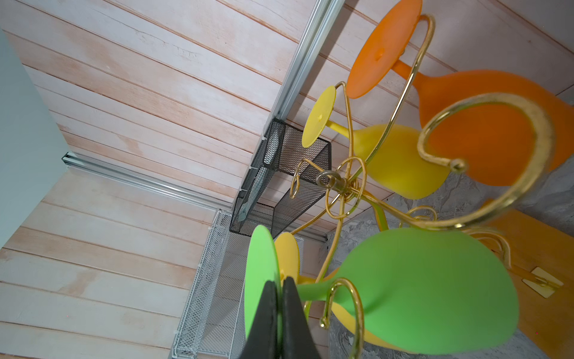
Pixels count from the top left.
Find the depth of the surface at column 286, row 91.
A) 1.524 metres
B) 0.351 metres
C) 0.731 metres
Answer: B
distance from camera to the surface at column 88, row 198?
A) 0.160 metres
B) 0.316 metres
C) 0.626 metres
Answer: C
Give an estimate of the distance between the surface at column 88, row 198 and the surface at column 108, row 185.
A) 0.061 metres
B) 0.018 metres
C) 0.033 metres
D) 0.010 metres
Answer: A
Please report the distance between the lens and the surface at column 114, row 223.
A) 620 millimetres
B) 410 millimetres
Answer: A
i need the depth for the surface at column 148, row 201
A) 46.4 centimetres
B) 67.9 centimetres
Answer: B
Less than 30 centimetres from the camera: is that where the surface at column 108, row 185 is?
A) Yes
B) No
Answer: B
